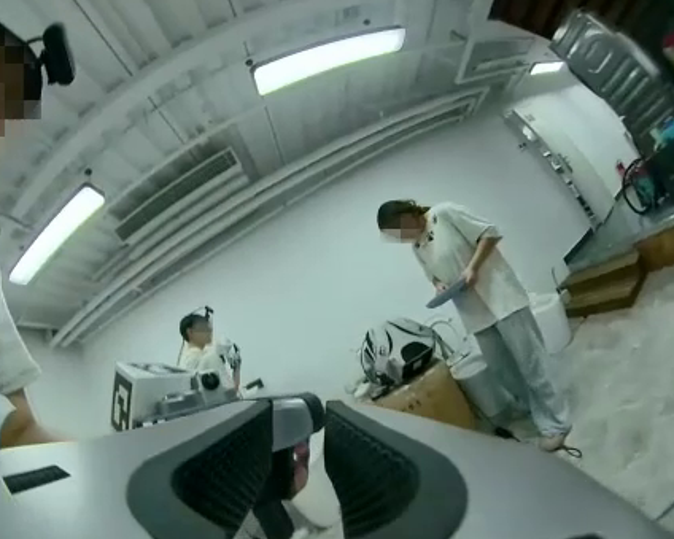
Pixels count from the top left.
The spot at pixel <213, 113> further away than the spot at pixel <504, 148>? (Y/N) N
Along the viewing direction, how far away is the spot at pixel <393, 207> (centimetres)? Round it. I'd estimate 135 centimeters.
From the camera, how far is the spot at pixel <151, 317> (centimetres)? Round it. Roughly 219 centimeters.
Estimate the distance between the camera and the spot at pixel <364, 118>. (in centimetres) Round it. 252 centimeters.
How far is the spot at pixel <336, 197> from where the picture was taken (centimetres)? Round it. 252 centimeters, roughly.
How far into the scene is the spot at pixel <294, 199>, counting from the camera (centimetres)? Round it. Its depth is about 246 centimeters.
